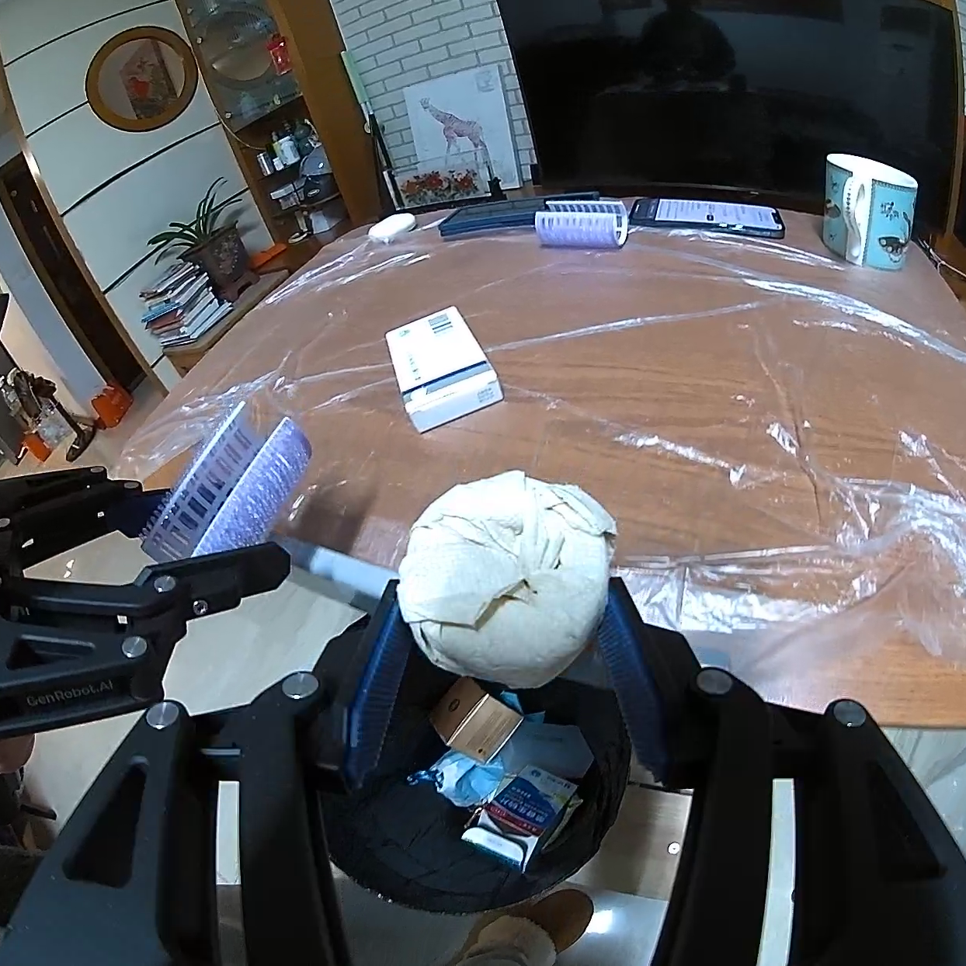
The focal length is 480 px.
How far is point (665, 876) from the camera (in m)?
0.336
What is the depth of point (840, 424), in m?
0.195
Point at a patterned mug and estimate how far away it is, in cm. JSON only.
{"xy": [869, 199], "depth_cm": 24.0}
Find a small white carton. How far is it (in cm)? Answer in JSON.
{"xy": [446, 378], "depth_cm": 25.5}
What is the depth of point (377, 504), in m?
0.230
